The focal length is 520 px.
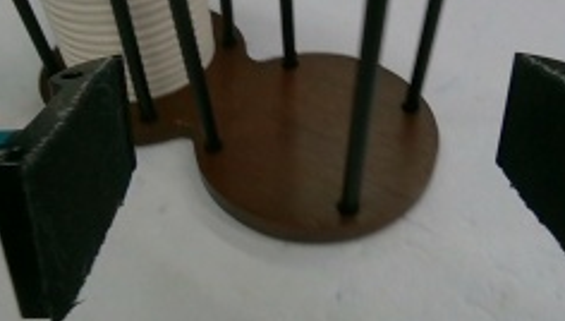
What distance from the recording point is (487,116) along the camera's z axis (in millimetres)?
246

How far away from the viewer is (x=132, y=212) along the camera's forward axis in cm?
21.8

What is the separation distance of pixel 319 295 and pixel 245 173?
0.06m

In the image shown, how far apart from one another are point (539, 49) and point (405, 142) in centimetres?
11.4

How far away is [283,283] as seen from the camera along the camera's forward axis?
19.4 centimetres

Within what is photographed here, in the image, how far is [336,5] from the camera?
313 mm

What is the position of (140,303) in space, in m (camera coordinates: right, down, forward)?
(-0.051, 0.051, 0.192)

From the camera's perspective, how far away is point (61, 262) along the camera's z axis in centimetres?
7.9

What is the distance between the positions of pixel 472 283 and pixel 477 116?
88 millimetres

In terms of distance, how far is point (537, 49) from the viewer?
277mm

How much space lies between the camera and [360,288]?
0.19m

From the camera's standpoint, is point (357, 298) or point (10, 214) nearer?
point (10, 214)

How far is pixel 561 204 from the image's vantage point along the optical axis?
0.317 feet

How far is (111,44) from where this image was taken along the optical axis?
0.23 meters

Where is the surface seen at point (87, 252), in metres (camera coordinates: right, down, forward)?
(-0.032, 0.015, 0.087)

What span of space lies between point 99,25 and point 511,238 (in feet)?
0.62

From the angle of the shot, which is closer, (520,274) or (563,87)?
(563,87)

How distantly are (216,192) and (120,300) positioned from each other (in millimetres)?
53

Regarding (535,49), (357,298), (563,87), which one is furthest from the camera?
(535,49)

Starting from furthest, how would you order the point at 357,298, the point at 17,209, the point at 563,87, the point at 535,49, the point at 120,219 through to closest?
the point at 535,49 > the point at 120,219 > the point at 357,298 > the point at 563,87 > the point at 17,209

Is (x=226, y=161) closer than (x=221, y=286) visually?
No

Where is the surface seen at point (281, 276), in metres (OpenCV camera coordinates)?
(-0.001, 0.042, 0.196)

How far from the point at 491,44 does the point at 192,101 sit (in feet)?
0.54
